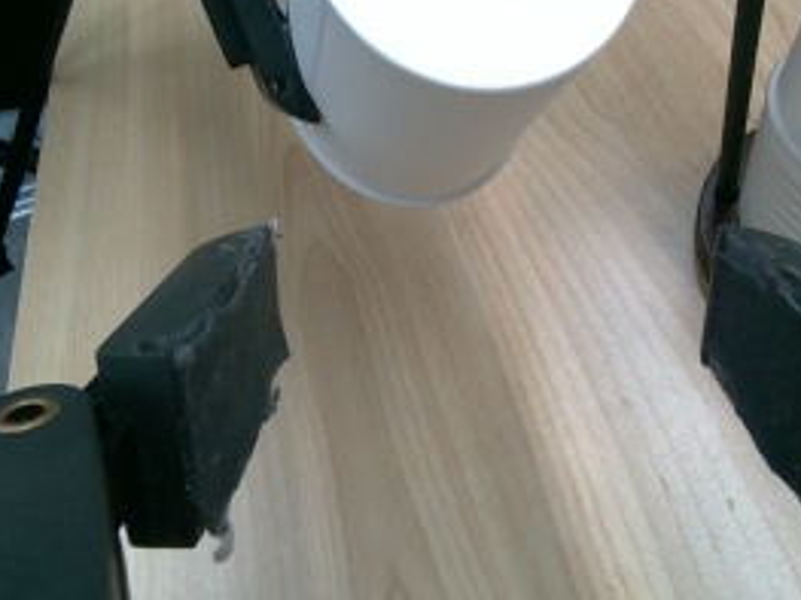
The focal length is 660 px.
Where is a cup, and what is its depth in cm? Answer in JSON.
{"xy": [467, 19], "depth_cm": 12.0}
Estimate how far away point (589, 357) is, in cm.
21.1
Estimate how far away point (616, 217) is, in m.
0.242
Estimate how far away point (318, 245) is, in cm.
26.0
